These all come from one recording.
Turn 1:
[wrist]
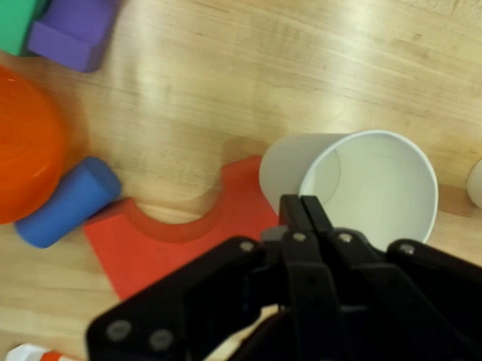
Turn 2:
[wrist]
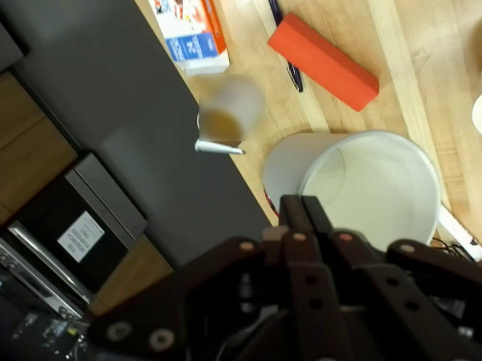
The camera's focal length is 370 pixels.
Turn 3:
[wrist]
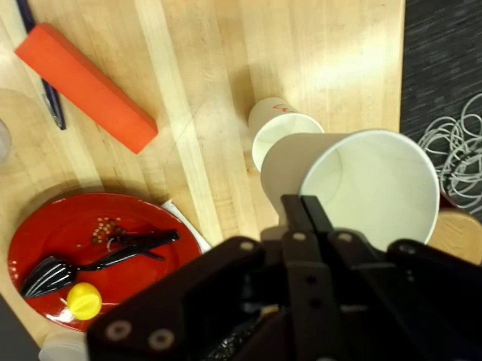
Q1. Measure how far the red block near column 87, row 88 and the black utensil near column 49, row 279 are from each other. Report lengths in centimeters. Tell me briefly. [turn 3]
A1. It comes to 27.9 centimeters.

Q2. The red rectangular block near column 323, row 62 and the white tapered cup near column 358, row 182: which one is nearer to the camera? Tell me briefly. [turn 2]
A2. The white tapered cup is closer.

